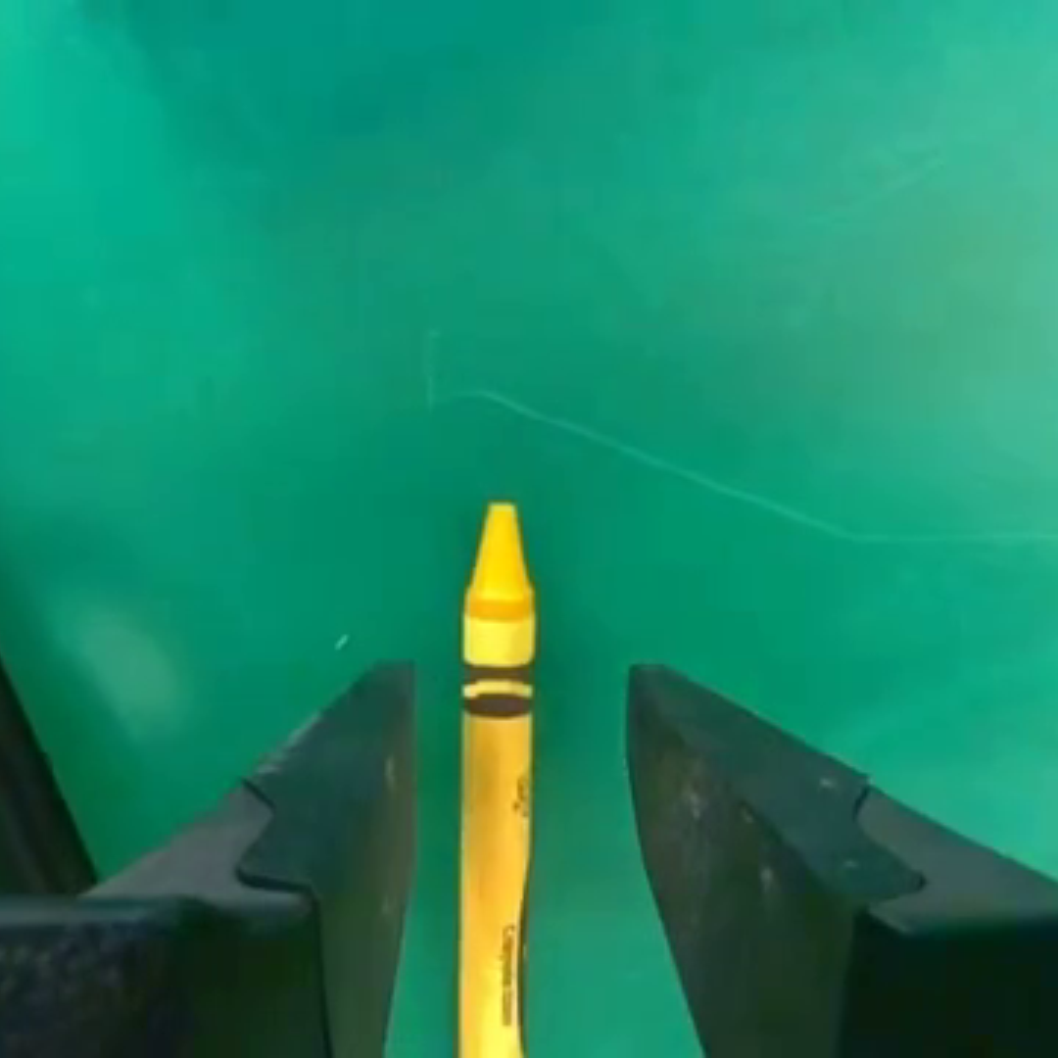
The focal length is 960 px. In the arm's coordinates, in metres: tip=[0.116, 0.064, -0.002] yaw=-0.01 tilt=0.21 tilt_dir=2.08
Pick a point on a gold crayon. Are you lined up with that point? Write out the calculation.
Gold crayon: at (495, 739)
Going straight down, the gripper lands at: (526, 696)
Gap right in the picture ≈ -0.004 m
Gap up in the picture ≈ -0.005 m
Picture right, in the arm's axes = (cos(yaw), sin(yaw)) = (cos(-0.01), sin(-0.01)) = (1.000, -0.010)
Picture up, in the arm's axes = (-sin(yaw), cos(yaw)) = (0.010, 1.000)
Move = gap right · picture right + gap up · picture up = -0.004 · (1.000, -0.010) + (-0.005) · (0.010, 1.000) = (-0.004, -0.005) m
Target = tip + move = (0.116, 0.064) + (-0.004, -0.005) = (0.112, 0.059) m
Length of the move = √((-0.004)² + (-0.005)²) = 0.006 m
Lined up (within 0.02 m)? 0.006 < 0.02, so yes
